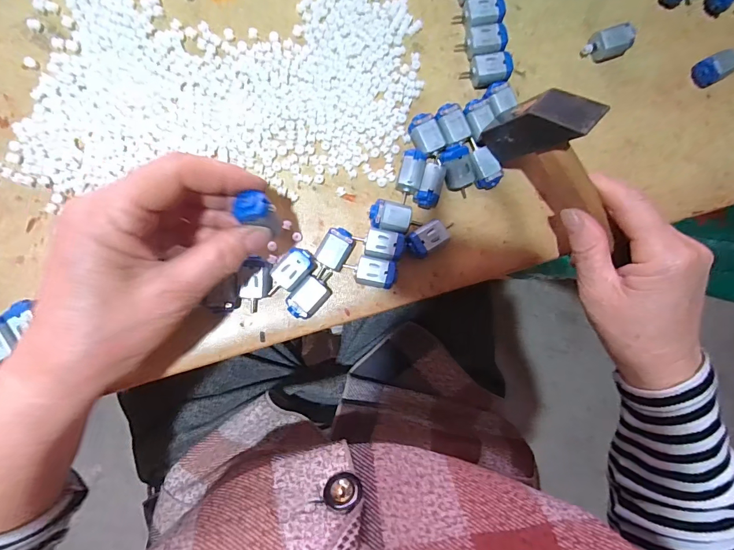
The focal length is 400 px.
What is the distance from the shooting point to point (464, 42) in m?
0.285

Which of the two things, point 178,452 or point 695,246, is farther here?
point 178,452

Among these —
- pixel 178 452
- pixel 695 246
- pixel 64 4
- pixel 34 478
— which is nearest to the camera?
pixel 34 478

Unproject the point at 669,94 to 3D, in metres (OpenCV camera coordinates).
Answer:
(0.236, -0.141, 0.309)

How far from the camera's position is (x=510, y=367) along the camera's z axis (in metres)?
1.068

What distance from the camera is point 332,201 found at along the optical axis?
27.5cm

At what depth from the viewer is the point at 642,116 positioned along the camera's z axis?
0.307m

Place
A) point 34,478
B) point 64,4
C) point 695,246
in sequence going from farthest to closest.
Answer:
point 64,4 > point 695,246 > point 34,478

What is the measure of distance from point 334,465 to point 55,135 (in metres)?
0.276

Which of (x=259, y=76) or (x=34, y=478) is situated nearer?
(x=34, y=478)

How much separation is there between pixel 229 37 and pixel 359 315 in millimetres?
205

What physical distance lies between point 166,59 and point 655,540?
47.9cm

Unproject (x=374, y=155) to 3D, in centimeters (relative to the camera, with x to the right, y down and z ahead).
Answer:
(0.5, -8.3, 27.6)

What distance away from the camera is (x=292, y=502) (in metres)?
0.243

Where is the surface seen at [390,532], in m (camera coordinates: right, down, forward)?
(0.014, 0.152, 0.234)

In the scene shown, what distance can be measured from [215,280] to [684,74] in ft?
1.241

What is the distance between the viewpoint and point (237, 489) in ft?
0.814

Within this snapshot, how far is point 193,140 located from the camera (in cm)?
26.1

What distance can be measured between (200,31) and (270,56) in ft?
0.153

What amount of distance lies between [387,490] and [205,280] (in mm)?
173

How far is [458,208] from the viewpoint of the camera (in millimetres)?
286

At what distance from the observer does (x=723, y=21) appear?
317 millimetres
